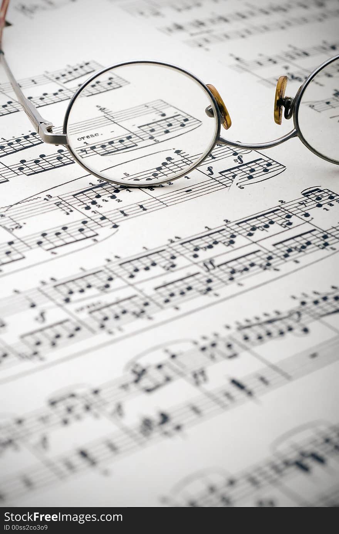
Which one is farther, camera-wise: the round lens at pixel <141, 124> or the point at <65, 50>? Answer in JSON. -> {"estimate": "point at <65, 50>"}
How far is the metal frame rim at pixel <149, 63> from me, looking through this camera in m? Round it. Answer in JSON. -> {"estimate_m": 0.24}
How far away from the viewer does the point at <130, 163> sit in m? Round it. Answer in JSON. -> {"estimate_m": 0.25}
For this image, determine the depth of the point at <232, 358>. Report lengths in m. Round it. Answer in JSON. -> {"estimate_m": 0.20}
what is distance between the metal frame rim at pixel <149, 63> and the round lens at pixel <141, 124>
Report lengths in m. Round it. Answer in JSON. -> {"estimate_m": 0.03}
